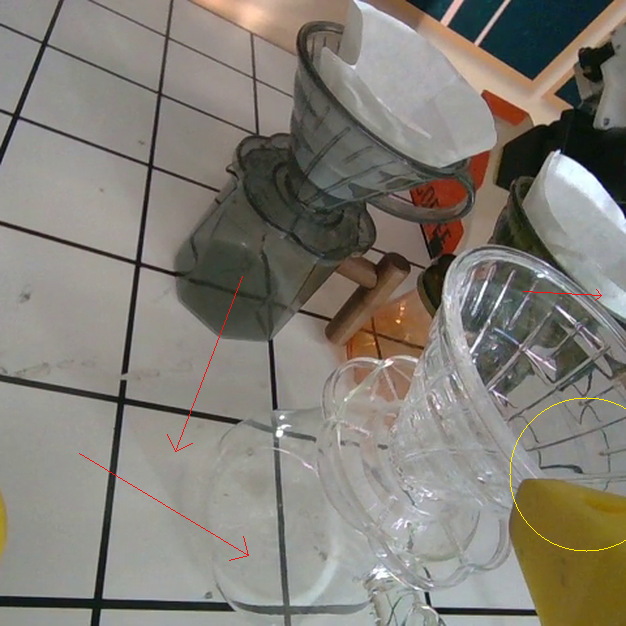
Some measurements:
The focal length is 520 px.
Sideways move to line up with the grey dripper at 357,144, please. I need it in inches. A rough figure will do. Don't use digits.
two inches right

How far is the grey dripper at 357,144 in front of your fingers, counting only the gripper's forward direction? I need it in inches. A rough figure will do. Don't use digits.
seven inches

